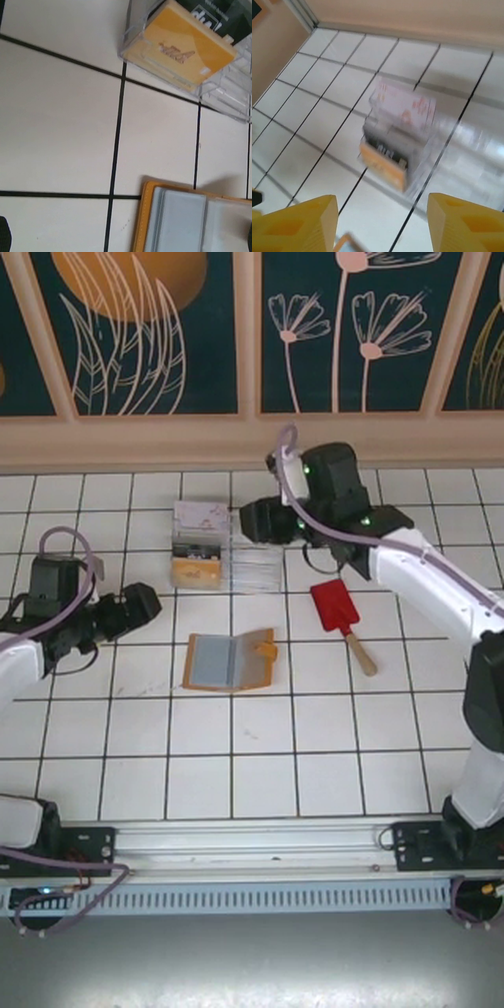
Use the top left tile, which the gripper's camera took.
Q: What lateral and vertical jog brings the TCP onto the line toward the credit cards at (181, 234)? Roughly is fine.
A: Approximately 48 mm to the right and 106 mm down.
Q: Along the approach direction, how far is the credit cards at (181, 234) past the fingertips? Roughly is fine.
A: 94 mm from the fingertips.
